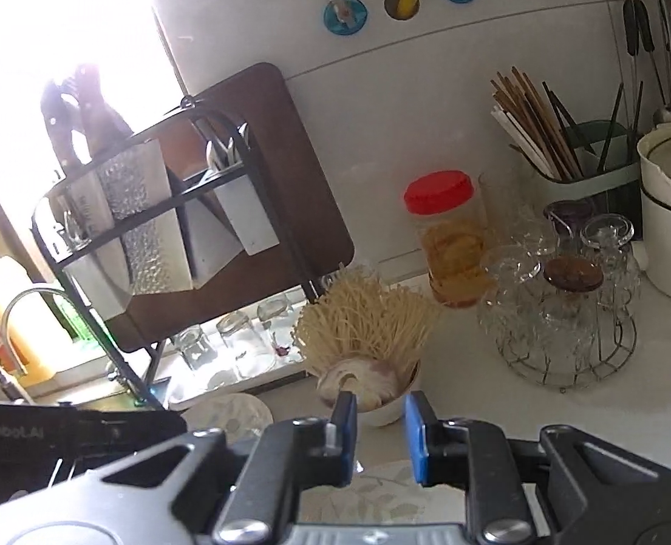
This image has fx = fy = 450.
The segment joining the surface at (645, 468) and the surface at (258, 508) has a length of 6.8 centimetres.
The depth of the surface at (34, 118) is 66.2 centimetres.
The surface at (645, 468) lies at roughly 6.1 centimetres from the camera.
Of the surface at (648, 70) and the surface at (258, 508), the one farther from the camera is the surface at (648, 70).
